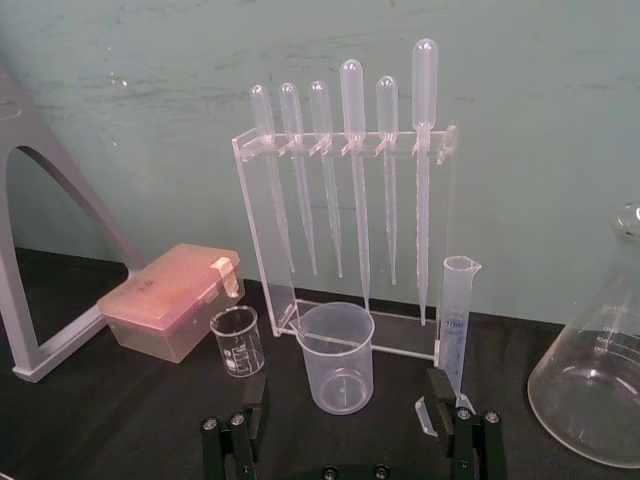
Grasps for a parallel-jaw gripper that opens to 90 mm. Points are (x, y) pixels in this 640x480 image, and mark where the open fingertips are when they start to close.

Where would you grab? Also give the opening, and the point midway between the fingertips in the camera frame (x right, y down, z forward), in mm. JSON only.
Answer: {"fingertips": [[205, 339], [274, 357]], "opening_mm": 72, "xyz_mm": [-74, 88, 340]}

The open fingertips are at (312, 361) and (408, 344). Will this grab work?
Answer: No

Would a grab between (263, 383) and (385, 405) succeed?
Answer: No

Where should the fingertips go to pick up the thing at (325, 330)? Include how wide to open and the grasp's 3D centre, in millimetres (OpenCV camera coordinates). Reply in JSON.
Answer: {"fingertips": [[281, 362], [390, 348]], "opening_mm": 81, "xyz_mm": [9, 81, 291]}

